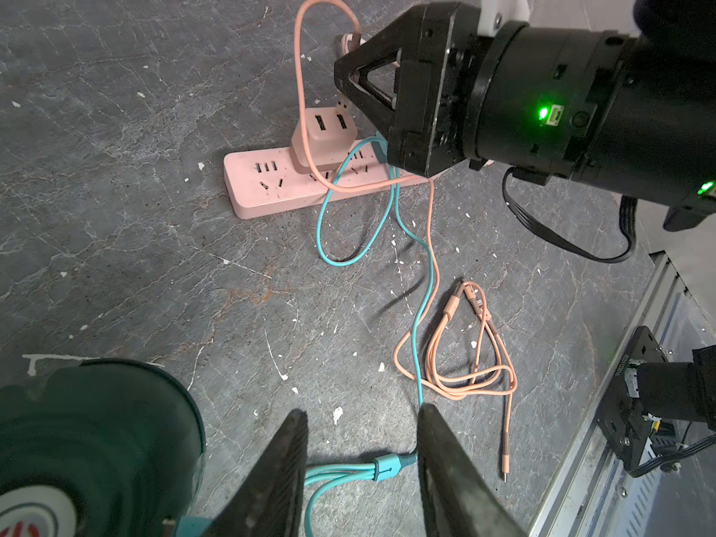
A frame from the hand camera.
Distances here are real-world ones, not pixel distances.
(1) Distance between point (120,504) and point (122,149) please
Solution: Around 8.8 inches.
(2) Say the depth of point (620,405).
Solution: I'd estimate 14.9 inches.
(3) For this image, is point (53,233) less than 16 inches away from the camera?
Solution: Yes.
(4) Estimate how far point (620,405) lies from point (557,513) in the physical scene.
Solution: They're about 6.4 inches apart.
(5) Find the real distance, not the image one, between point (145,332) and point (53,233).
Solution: Roughly 3.2 inches in a straight line.
